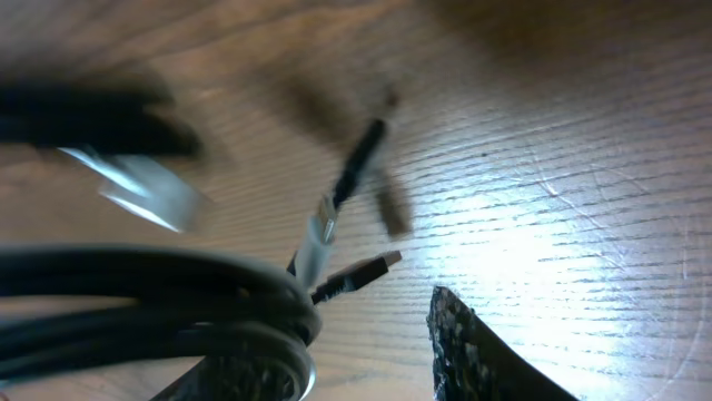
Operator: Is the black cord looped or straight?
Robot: Looped
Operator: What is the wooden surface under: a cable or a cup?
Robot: Cable
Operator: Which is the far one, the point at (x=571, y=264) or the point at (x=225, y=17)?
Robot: The point at (x=225, y=17)
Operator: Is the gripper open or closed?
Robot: At least partly open
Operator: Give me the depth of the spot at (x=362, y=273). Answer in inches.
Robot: 7.3 inches
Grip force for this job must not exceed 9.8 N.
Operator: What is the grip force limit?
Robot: The grip force limit is 9.8 N.
